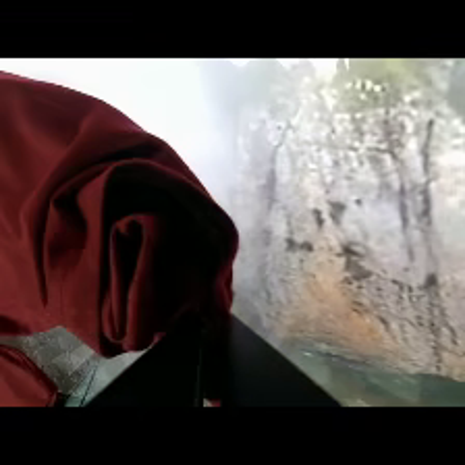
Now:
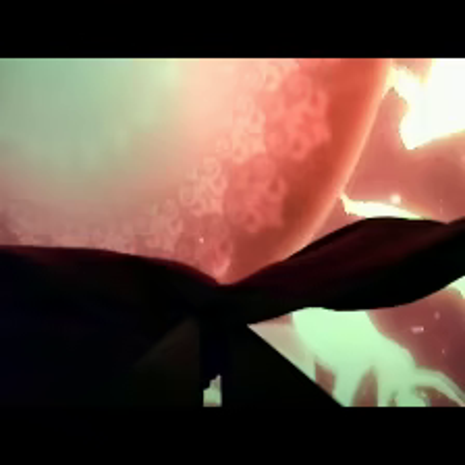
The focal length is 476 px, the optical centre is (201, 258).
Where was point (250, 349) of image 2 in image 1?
on the gripper
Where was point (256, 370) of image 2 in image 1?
on the gripper
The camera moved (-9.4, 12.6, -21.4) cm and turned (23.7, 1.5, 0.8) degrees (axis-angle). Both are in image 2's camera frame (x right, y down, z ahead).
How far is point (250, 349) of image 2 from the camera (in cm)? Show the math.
Match in image 1: it moves with the camera, so can't triangulate
Depth by eye: about 12.9 cm
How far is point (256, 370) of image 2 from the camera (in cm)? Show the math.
Match in image 1: it moves with the camera, so can't triangulate
Depth by eye: about 11.7 cm
